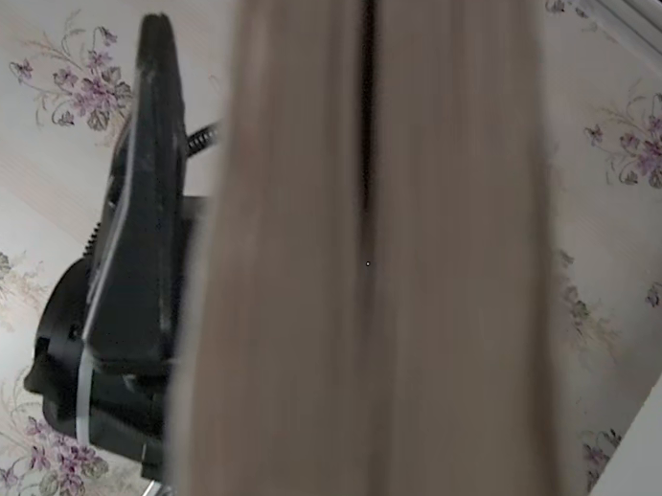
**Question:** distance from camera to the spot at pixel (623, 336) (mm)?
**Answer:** About 781mm.

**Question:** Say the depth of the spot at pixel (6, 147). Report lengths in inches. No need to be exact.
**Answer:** Somewhere near 28in.

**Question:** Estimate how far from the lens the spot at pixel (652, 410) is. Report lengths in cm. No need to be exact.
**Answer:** 70cm or so.

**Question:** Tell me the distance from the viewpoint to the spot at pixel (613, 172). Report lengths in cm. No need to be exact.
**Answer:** Roughly 77cm from the viewpoint.

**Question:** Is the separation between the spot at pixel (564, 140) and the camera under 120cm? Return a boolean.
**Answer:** true

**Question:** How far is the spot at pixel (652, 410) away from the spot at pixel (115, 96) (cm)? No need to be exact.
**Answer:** 67cm or so.

